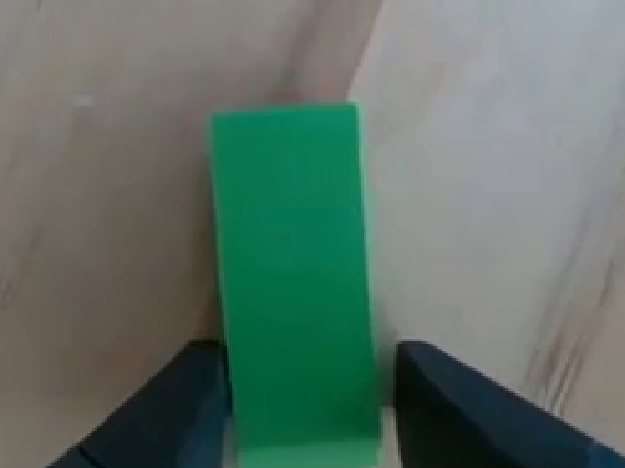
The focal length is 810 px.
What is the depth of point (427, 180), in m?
0.086
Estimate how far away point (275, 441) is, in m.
0.086
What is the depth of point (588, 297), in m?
0.088
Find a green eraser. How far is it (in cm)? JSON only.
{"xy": [285, 150], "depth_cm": 8.4}
